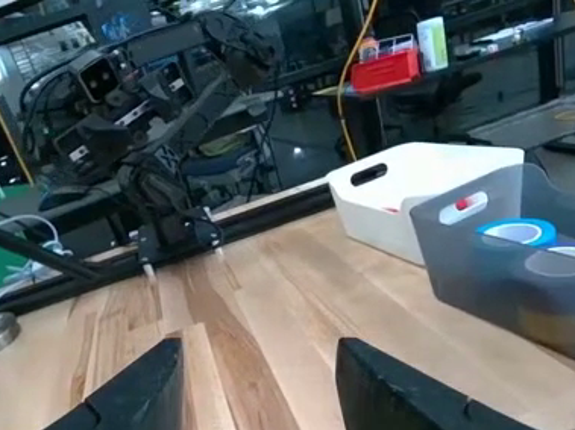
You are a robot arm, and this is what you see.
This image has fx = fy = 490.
fingers to the blue roll at (569, 285) how far
28.5 centimeters away.
